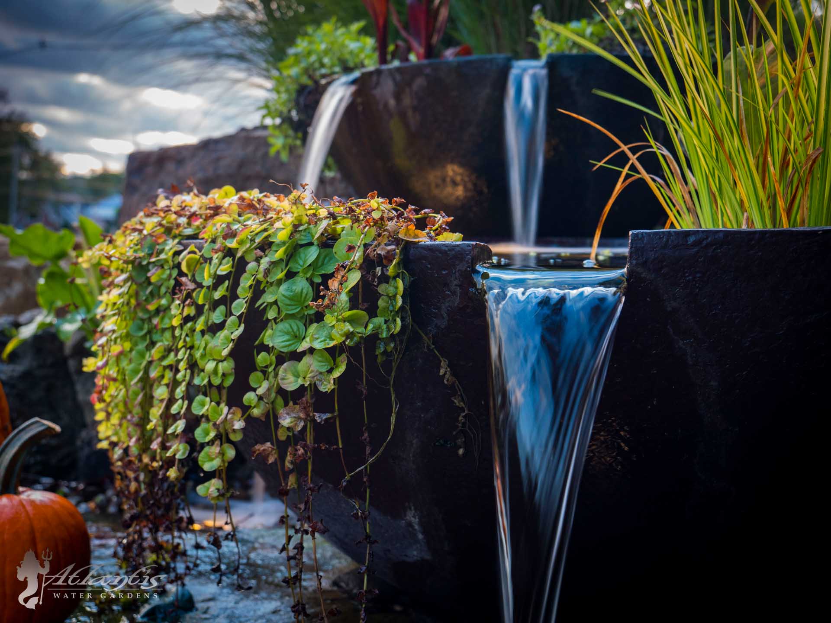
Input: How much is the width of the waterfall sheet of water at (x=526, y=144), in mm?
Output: 67 mm
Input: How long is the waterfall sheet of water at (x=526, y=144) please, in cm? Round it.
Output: 32 cm
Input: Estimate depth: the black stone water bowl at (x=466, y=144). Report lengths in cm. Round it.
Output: 152 cm
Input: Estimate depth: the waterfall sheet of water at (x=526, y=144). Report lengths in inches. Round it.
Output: 58 in
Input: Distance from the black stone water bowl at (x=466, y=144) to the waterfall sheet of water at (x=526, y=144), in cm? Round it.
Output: 11 cm
